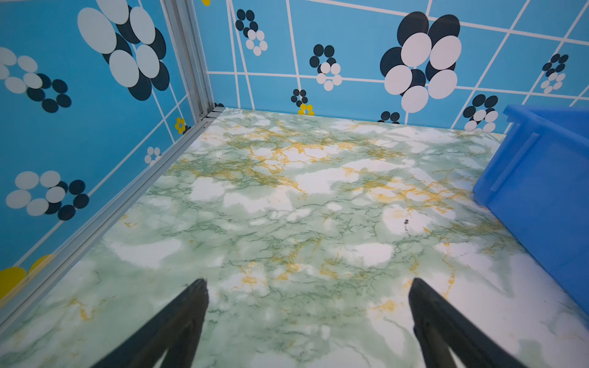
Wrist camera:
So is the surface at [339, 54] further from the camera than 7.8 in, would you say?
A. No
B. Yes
B
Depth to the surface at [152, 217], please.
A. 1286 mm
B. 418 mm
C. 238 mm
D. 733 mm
C
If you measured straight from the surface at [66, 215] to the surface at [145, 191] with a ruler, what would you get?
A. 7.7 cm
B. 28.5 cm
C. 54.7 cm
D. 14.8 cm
A
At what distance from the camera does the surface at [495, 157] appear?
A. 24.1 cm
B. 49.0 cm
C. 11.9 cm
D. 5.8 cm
A
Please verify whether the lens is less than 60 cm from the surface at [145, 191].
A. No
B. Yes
B
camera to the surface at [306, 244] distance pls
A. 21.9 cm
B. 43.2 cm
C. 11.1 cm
A
